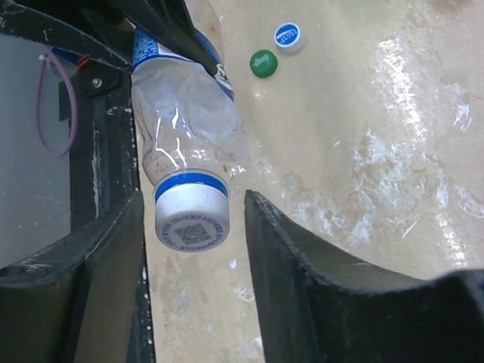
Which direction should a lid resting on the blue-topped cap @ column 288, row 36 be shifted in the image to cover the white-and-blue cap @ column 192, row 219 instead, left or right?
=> left
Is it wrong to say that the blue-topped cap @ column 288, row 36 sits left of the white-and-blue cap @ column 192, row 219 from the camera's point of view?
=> yes
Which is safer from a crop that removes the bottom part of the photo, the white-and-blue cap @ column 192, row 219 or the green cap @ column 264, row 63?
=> the green cap
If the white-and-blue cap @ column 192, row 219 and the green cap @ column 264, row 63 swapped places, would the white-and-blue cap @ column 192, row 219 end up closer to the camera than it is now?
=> no
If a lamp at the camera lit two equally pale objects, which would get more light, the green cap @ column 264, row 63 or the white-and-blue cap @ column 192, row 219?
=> the white-and-blue cap
